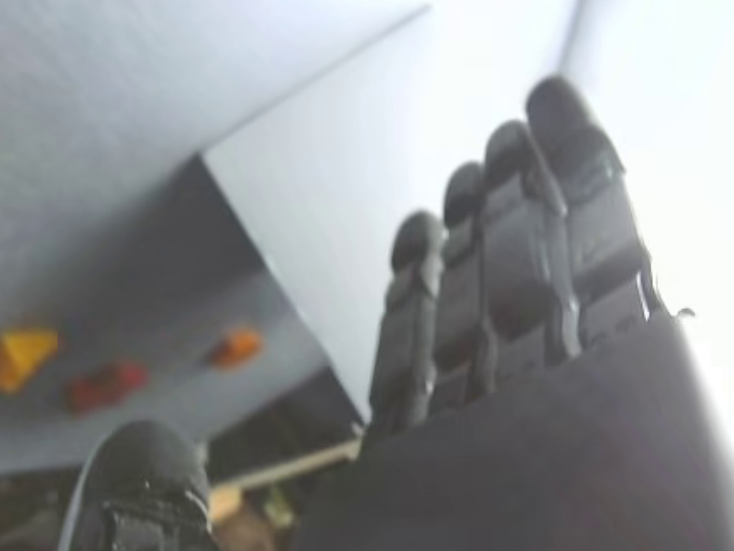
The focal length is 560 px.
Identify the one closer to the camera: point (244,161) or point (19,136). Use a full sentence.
Out of point (244,161) and point (19,136), closest to the camera is point (19,136).
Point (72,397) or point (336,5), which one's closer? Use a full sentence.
Of point (336,5) and point (72,397), the camera is closer to point (336,5).
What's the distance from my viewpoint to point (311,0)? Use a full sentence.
The estimated depth of point (311,0) from the camera is 25.1 cm.
